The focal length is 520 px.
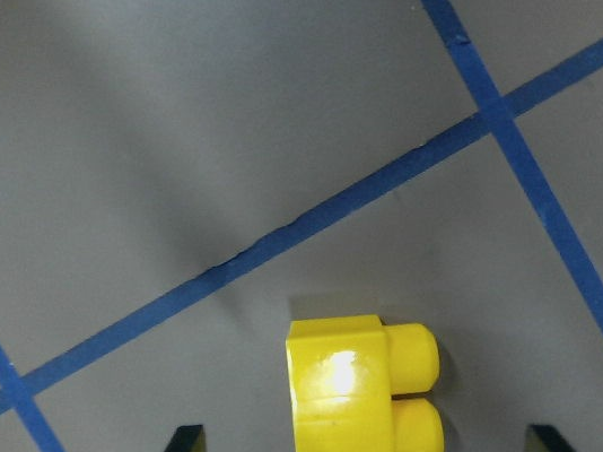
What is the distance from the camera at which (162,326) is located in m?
0.229

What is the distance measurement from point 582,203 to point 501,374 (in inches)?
3.10

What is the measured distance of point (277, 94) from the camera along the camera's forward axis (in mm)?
219

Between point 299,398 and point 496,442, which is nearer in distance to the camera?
point 299,398

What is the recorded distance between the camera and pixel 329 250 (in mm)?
221

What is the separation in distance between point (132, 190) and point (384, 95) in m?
0.113

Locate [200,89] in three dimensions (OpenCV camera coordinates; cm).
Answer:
(-4.2, -5.6, 22.2)

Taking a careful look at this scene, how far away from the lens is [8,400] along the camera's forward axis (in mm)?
237

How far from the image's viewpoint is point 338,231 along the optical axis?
220 mm

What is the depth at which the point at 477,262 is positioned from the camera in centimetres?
21.5

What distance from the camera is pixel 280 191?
0.221 meters

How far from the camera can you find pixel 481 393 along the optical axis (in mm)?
219

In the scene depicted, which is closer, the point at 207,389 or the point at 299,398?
the point at 299,398

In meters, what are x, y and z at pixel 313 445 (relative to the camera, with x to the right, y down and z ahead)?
(0.004, 0.083, 0.195)

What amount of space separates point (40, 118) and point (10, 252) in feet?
0.195

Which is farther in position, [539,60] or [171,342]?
[171,342]

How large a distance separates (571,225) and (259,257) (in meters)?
0.131

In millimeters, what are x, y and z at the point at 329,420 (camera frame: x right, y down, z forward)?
(10, 73, 194)

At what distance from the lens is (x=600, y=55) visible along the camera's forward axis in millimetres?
207

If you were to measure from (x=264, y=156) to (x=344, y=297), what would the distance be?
68mm

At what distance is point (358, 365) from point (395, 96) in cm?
10.9
